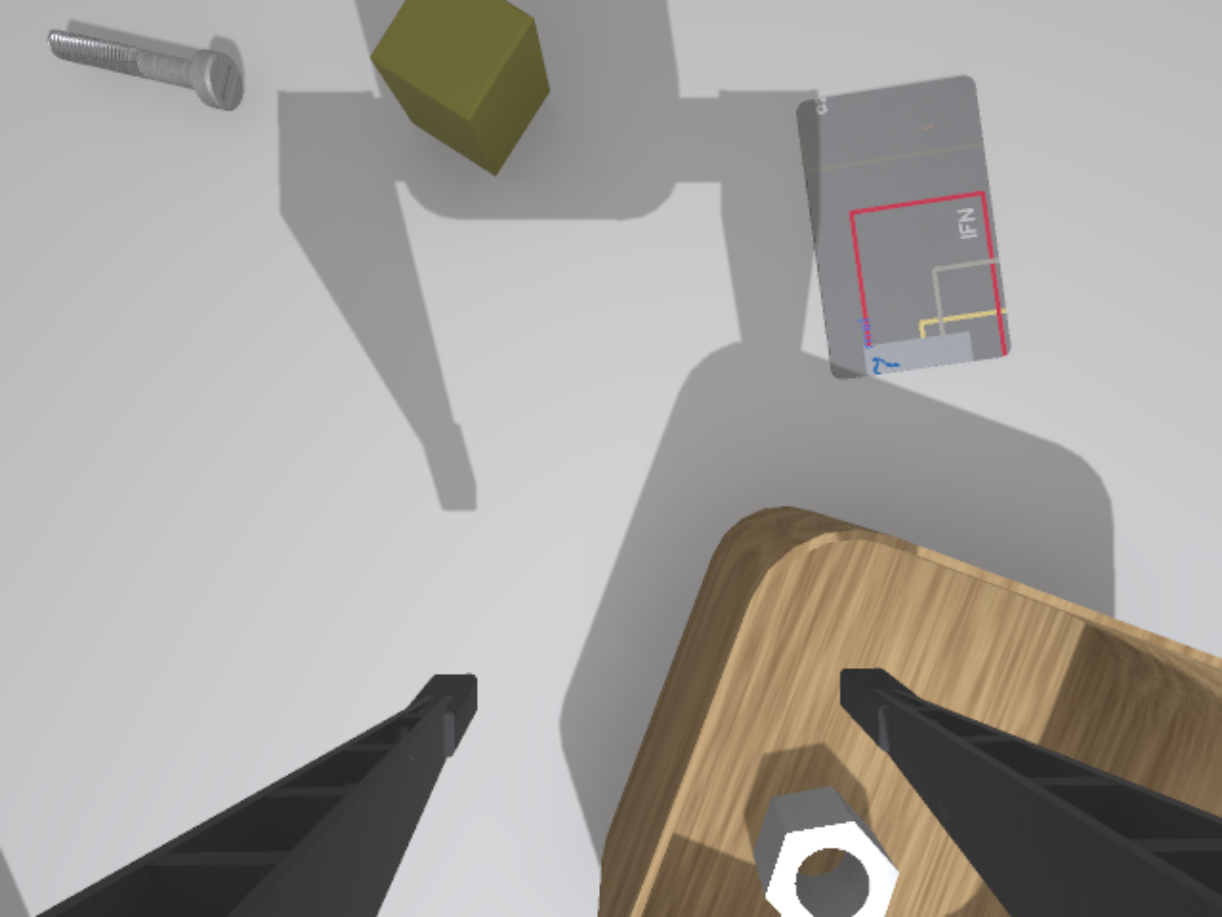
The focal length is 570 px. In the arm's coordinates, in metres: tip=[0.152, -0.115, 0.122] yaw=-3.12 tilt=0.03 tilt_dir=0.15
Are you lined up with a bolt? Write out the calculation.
Bolt: pixel (197, 73)
Going straight down, the gripper lands at: (651, 628)
Error right in the image ~ -0.130 m
Error up in the image ~ 0.167 m
Image right, in the arm's axes = (cos(yaw), sin(yaw)) = (cos(-3.12), sin(-3.12)) = (-1.000, -0.022)
Image up, in the arm's axes = (-sin(yaw), cos(yaw)) = (0.022, -1.000)
Move = error right * image right + error up * image up = -0.130 * (-1.000, -0.022) + 0.167 * (0.022, -1.000) = (0.134, -0.164) m
New position = tip + move = (0.152, -0.115) + (0.134, -0.164) = (0.286, -0.279) m
Distance to move = sqrt(0.134**2 + (-0.164)**2) = 0.212 m
Lined up (within 0.02 m)? 0.212 >= 0.02, so no
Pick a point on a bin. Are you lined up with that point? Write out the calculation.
Bin: pixel (818, 746)
Going straight down, the gripper lands at: (651, 628)
Error right in the image ~ 0.050 m
Error up in the image ~ -0.035 m
Image right, in the arm's axes = (cos(yaw), sin(yaw)) = (cos(-3.12), sin(-3.12)) = (-1.000, -0.022)
Image up, in the arm's axes = (-sin(yaw), cos(yaw)) = (0.022, -1.000)
Move = error right * image right + error up * image up = 0.050 * (-1.000, -0.022) + (-0.035) * (0.022, -1.000) = (-0.051, 0.034) m
New position = tip + move = (0.152, -0.115) + (-0.051, 0.034) = (0.101, -0.081) m
Distance to move = sqrt((-0.051)**2 + 0.034**2) = 0.061 m
Lined up (within 0.02 m)? 0.061 >= 0.02, so no
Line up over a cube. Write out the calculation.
Cube: pixel (466, 73)
Going straight down, the gripper lands at: (651, 628)
Error right in the image ~ -0.047 m
Error up in the image ~ 0.153 m
Image right, in the arm's axes = (cos(yaw), sin(yaw)) = (cos(-3.12), sin(-3.12)) = (-1.000, -0.022)
Image up, in the arm's axes = (-sin(yaw), cos(yaw)) = (0.022, -1.000)
Move = error right * image right + error up * image up = -0.047 * (-1.000, -0.022) + 0.153 * (0.022, -1.000) = (0.050, -0.152) m
New position = tip + move = (0.152, -0.115) + (0.050, -0.152) = (0.202, -0.267) m
Distance to move = sqrt(0.050**2 + (-0.152)**2) = 0.160 m
Lined up to begin with (within 0.02 m)? 0.160 >= 0.02, so no
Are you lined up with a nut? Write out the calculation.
Nut: pixel (808, 831)
Going straight down, the gripper lands at: (651, 628)
Error right in the image ~ 0.042 m
Error up in the image ~ -0.050 m
Image right, in the arm's axes = (cos(yaw), sin(yaw)) = (cos(-3.12), sin(-3.12)) = (-1.000, -0.022)
Image up, in the arm's axes = (-sin(yaw), cos(yaw)) = (0.022, -1.000)
Move = error right * image right + error up * image up = 0.042 * (-1.000, -0.022) + (-0.050) * (0.022, -1.000) = (-0.043, 0.049) m
New position = tip + move = (0.152, -0.115) + (-0.043, 0.049) = (0.109, -0.066) m
Distance to move = sqrt((-0.043)**2 + 0.049**2) = 0.065 m
Lined up (within 0.02 m)? 0.065 >= 0.02, so no
